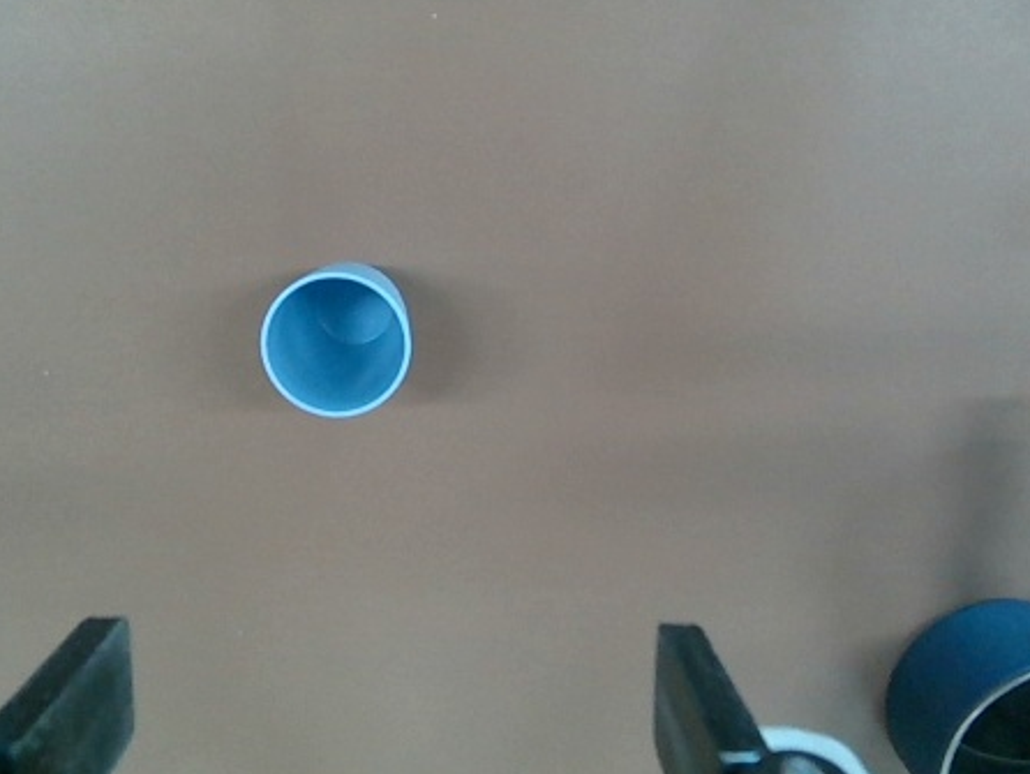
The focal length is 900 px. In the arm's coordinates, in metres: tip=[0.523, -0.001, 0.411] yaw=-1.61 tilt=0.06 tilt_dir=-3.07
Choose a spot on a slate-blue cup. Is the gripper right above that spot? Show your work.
Slate-blue cup: pixel (336, 340)
Where the gripper would land: (432, 298)
Error right in the picture ≈ -0.061 m
Error up in the picture ≈ -0.025 m
Picture right, in the arm's axes = (cos(yaw), sin(yaw)) = (cos(-1.61), sin(-1.61)) = (-0.039, -0.999)
Picture up, in the arm's axes = (-sin(yaw), cos(yaw)) = (0.999, -0.039)
Move = error right × picture right + error up × picture up = -0.061 × (-0.039, -0.999) + (-0.025) × (0.999, -0.039) = (-0.023, 0.062) m
New position = tip + move = (0.523, -0.001) + (-0.023, 0.062) = (0.500, 0.061) m
Length of the move = √((-0.023)² + 0.062²) = 0.066 m
Lined up (within 0.02 m)? 0.066 ≥ 0.02, so no
